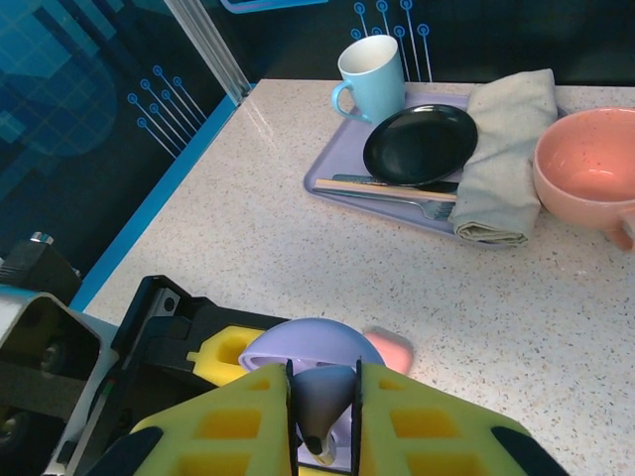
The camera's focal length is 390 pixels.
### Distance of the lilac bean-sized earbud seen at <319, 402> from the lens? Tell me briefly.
Around 8.4 centimeters.

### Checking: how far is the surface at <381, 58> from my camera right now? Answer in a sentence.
The surface at <381, 58> sits about 53.9 centimeters away.

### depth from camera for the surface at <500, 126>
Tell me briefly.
Approximately 47.8 centimeters.

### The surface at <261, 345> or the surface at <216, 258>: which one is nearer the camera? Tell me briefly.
The surface at <261, 345>, by the look of it.

